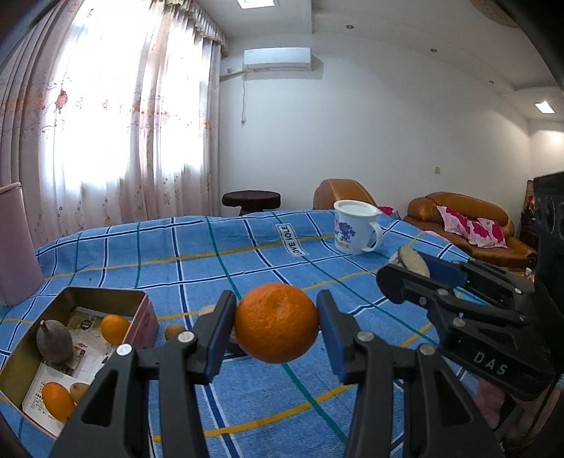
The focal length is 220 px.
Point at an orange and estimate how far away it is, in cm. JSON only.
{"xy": [277, 322], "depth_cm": 9.8}
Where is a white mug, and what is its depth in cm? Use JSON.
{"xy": [355, 224], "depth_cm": 40.7}
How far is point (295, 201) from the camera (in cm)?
256.8
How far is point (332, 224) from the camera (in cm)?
51.6
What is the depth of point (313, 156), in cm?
237.6
